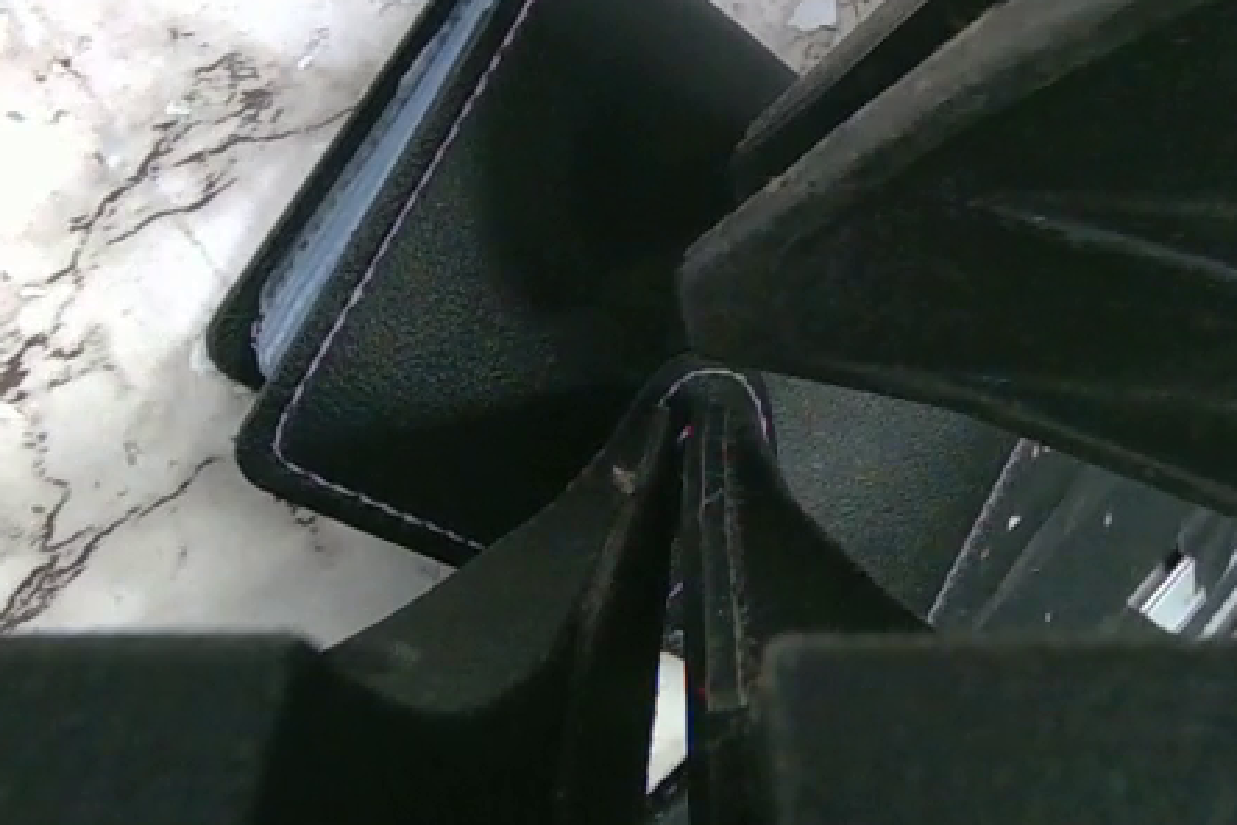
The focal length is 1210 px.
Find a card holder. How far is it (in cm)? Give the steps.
Location: (444, 327)
Edges: (341, 133), (665, 355)
Apparent size = sqrt((665 - 341)^2 + (355 - 133)^2) = 393 px
True size: about 4.7 cm
Depth = focal length * true size / apparent size = 1210 * 4.7 / 393 = 14.5 cm
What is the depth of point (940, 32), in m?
0.11
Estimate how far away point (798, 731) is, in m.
0.03
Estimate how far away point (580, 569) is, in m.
0.09
